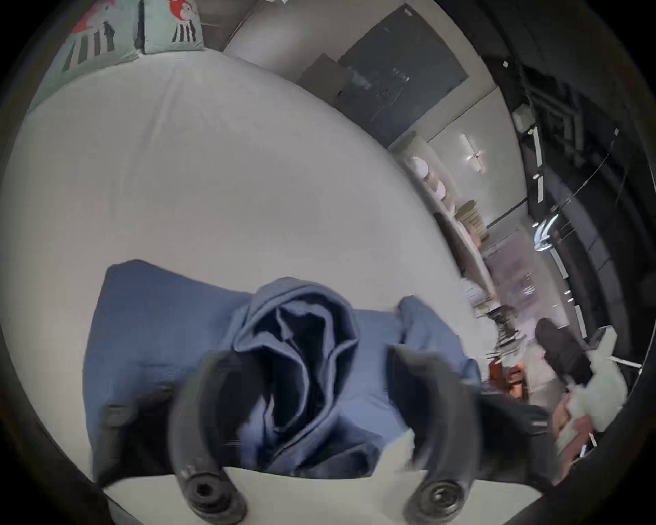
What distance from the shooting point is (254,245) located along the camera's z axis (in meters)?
0.165

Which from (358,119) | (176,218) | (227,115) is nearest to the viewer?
(176,218)

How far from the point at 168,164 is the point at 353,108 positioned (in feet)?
9.620

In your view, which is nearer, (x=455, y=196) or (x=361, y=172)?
(x=361, y=172)

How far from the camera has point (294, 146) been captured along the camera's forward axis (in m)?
0.314

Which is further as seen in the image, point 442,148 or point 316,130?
point 442,148

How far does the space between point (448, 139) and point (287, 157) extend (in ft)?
11.692

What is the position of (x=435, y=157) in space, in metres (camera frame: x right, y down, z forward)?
(1.790, -1.746, 2.622)

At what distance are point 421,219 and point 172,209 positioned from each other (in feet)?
2.549

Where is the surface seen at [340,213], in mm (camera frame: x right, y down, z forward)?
(18, -76, 293)

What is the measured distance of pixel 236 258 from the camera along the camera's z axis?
147 millimetres

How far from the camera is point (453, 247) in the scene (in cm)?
158.5

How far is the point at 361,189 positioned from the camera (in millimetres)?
411

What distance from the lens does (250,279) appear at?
5.80 inches

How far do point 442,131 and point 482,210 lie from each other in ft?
8.740

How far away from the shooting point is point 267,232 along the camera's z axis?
0.181m

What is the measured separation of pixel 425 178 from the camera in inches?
97.89

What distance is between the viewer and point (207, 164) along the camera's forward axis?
0.550ft

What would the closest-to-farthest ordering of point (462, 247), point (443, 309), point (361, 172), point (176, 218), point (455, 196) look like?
point (176, 218), point (443, 309), point (361, 172), point (462, 247), point (455, 196)

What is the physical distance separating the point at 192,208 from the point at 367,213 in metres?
0.298

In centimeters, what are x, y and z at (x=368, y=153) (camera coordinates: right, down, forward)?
(15.9, -43.1, 68.6)

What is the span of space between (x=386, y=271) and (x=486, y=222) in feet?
19.309

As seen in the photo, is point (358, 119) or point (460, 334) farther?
point (358, 119)
